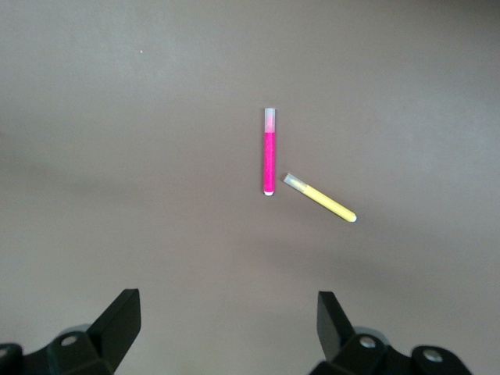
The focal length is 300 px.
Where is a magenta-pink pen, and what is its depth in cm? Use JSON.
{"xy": [269, 113], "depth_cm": 44.8}
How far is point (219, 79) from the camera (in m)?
0.443
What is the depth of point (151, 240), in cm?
49.8
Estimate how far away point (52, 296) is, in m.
0.521
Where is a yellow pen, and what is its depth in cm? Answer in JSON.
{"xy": [308, 191], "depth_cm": 47.1}
